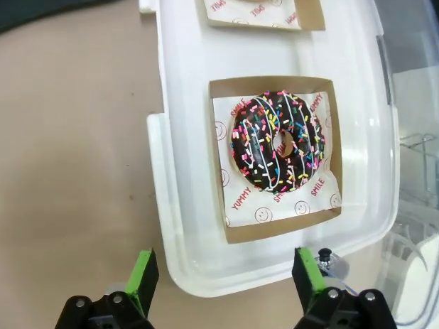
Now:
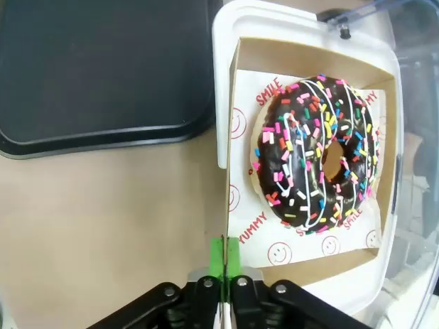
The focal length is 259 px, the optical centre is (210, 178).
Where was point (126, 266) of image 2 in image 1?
[28, 128]
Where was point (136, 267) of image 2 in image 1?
[36, 128]
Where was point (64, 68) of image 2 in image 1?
out of view
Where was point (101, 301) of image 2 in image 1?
[5, 178]
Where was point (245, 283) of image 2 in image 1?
on the gripper
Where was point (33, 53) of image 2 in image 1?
out of view
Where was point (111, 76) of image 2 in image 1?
out of view
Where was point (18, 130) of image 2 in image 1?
out of view
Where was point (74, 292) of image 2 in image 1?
out of view
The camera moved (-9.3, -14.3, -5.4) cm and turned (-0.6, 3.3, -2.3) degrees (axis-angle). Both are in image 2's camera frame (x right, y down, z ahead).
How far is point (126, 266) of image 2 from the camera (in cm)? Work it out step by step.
Match in image 1: (28, 128)
Lens distortion: too large to triangulate
Depth ≈ 24.0 cm
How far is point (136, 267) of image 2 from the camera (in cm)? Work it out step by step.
Match in image 1: (36, 128)
Lens distortion: too large to triangulate
Depth ≈ 24.1 cm
